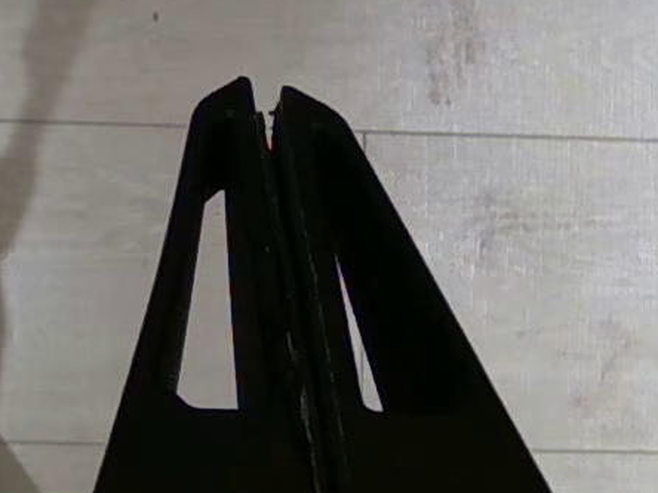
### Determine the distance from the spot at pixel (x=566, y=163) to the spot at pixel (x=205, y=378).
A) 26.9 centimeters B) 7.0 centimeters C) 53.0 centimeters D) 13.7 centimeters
A

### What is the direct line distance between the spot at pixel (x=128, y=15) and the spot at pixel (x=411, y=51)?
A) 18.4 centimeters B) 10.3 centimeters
A

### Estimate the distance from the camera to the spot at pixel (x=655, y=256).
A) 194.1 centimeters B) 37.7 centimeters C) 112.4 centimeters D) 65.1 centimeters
D

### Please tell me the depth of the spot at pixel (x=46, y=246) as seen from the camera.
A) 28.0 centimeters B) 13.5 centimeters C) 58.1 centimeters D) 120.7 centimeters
C

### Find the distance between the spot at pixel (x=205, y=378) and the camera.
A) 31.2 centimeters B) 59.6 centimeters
B

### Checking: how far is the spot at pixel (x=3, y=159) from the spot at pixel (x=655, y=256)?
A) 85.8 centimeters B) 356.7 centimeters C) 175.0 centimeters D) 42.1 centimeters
D

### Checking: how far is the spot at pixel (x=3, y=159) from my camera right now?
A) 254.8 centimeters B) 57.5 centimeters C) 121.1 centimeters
B

